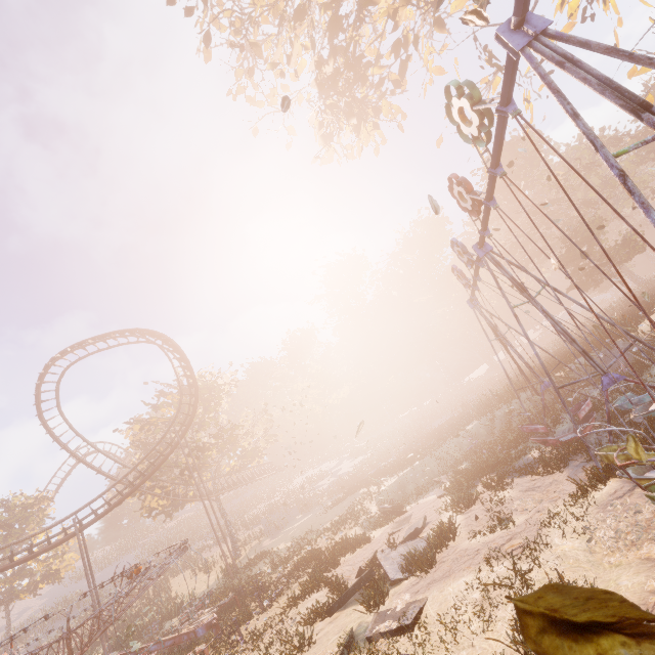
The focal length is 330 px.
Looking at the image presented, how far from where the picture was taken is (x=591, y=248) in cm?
2995

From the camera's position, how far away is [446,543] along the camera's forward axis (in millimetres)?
9383

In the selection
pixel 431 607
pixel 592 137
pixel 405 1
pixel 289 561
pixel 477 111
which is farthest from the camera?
pixel 289 561

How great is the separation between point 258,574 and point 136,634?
10.6 meters

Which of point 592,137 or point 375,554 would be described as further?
point 375,554

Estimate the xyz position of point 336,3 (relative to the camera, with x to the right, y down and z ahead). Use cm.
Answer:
(42, -1561, 1578)

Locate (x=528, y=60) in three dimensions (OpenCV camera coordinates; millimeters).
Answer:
(2198, -2914, 3580)

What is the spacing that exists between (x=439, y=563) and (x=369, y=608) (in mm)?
2087

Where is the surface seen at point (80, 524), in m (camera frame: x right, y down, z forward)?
(-16.67, 13.29, 22.09)

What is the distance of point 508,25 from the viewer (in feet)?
12.1

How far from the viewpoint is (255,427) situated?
39594mm

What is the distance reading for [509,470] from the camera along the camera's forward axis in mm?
11625

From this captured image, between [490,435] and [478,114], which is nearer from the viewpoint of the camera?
[478,114]

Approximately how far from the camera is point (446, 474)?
56.7 ft

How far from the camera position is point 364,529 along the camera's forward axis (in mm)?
16609

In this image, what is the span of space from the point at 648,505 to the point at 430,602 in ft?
15.2

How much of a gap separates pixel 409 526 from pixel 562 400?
8433mm

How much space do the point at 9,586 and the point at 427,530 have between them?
47.0 meters

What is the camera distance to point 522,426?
39.0ft

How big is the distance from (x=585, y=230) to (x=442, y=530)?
34482mm

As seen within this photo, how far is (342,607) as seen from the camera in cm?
977

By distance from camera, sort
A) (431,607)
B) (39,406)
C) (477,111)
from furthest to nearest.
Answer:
(39,406)
(431,607)
(477,111)

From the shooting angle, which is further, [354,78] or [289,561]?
[289,561]
